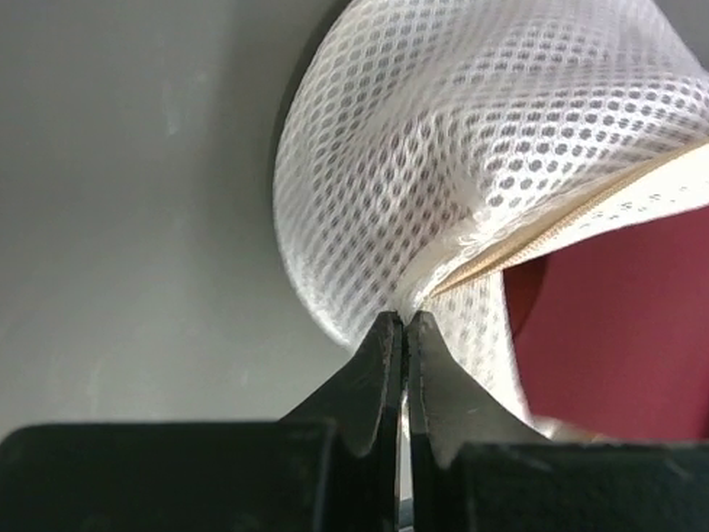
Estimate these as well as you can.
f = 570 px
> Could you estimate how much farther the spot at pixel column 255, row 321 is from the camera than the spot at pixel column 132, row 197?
3.6 cm
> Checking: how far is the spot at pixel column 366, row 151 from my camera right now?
15.0 cm
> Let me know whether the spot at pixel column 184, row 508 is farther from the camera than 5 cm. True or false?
false
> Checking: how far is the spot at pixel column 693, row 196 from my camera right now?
13.5 cm
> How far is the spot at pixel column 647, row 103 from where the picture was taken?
13.3 cm
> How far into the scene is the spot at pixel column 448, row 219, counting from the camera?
13.5 cm
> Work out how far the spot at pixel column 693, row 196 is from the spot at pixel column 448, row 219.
6.3 cm
